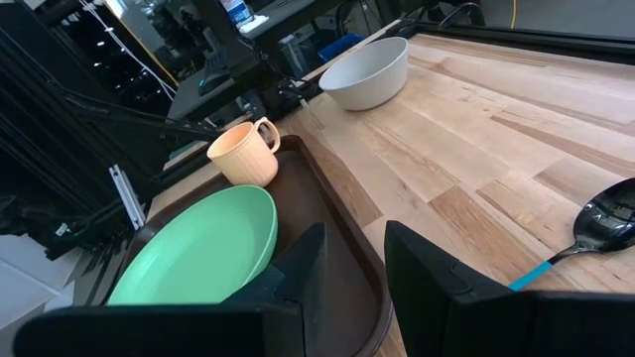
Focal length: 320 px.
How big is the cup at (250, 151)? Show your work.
True size ~ 11.1 cm
Opposite edges: (231, 129), (273, 178)
Size in pixels = sqrt((273 - 231)**2 + (178 - 129)**2) = 65 px
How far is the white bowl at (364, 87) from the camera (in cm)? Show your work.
True size ~ 13.9 cm
Opposite edges: (331, 97), (406, 57)
Size in pixels = sqrt((406 - 331)**2 + (97 - 57)**2) = 85 px
Distance = focal length * true size / size in pixels = 320 * 13.9 / 85 = 52.3 cm
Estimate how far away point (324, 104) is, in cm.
68.3
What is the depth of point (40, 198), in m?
0.74
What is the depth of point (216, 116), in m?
1.10
